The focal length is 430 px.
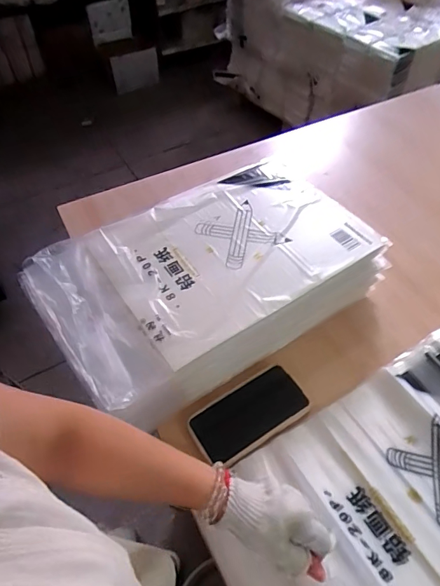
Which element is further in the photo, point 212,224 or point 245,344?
point 212,224

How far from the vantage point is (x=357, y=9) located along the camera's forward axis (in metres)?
1.923

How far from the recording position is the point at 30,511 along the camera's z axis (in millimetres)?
247

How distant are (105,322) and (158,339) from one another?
0.258 ft

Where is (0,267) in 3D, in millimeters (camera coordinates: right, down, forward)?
(-926, -109, 1800)

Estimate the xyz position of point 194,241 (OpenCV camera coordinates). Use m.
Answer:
(-0.039, -0.080, 0.656)

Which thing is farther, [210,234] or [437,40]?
[437,40]

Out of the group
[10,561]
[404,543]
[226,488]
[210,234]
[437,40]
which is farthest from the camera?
[437,40]

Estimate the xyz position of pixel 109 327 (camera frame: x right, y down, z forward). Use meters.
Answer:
(-0.145, 0.046, 0.562)

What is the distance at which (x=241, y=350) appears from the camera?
58.4 cm

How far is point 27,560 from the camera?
8.92 inches

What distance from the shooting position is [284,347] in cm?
66.2

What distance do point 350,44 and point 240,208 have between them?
5.071ft

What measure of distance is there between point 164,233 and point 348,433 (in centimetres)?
39.5

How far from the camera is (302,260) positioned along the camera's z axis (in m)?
0.625

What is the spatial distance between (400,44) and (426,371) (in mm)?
1603

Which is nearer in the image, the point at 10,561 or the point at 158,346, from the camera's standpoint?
the point at 10,561

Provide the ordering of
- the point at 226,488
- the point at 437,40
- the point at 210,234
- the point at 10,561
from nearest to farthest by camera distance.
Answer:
the point at 10,561
the point at 226,488
the point at 210,234
the point at 437,40

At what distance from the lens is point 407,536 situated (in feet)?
1.661

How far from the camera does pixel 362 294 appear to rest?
709 mm

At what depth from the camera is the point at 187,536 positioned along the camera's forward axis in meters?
1.191

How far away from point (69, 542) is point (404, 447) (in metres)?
0.464

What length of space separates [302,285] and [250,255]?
0.295ft
